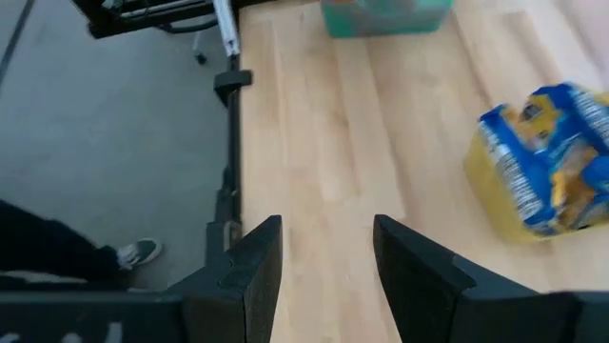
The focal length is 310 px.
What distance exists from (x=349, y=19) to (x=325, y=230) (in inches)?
12.00

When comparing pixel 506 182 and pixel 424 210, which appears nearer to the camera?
pixel 506 182

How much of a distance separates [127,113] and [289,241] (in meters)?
1.626

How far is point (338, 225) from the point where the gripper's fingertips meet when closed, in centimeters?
26.2

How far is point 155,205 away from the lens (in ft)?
4.585

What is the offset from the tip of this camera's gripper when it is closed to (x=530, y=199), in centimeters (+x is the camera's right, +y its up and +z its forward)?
(17.7, -0.2, 14.1)

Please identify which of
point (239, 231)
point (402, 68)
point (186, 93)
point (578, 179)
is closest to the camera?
point (578, 179)

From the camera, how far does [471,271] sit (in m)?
0.065

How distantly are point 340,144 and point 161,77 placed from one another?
5.346ft

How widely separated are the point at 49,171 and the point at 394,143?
1.842 metres

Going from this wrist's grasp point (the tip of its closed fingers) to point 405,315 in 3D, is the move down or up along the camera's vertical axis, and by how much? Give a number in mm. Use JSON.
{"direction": "down", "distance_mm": 19}

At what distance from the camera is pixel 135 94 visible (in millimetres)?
1692

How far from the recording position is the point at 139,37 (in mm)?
1884

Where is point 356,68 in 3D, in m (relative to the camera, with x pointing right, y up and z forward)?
(0.081, 0.156, 0.452)

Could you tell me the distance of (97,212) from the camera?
1429mm

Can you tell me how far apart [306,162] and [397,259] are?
32.2 cm

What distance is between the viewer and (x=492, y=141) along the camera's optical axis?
27.6 cm

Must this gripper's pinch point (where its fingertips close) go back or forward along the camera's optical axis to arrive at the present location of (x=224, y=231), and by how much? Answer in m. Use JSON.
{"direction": "forward", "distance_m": 0.221}

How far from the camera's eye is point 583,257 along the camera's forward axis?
12.28 inches

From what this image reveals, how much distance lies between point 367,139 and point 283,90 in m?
0.148

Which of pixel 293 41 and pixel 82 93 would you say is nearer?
pixel 293 41

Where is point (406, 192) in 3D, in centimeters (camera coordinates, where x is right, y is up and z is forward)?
(12.6, -2.3, 36.8)

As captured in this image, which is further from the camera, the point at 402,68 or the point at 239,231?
the point at 402,68

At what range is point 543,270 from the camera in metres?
0.313

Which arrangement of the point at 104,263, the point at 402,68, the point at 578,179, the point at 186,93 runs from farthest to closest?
1. the point at 186,93
2. the point at 104,263
3. the point at 402,68
4. the point at 578,179

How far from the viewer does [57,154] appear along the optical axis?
1607 mm

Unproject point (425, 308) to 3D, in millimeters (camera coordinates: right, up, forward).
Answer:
(29, -31, 71)
